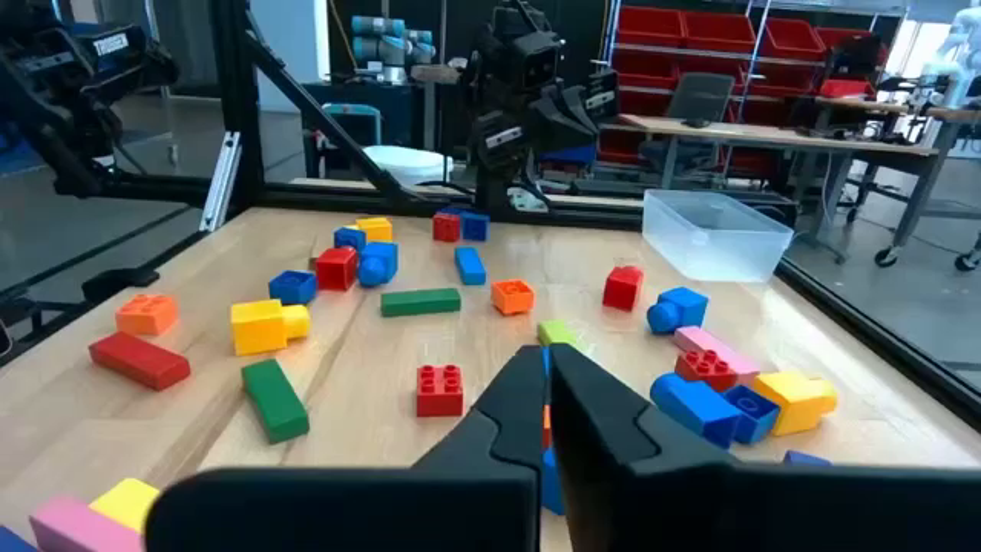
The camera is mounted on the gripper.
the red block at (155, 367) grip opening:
2.9 centimetres
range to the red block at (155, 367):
34.3 centimetres
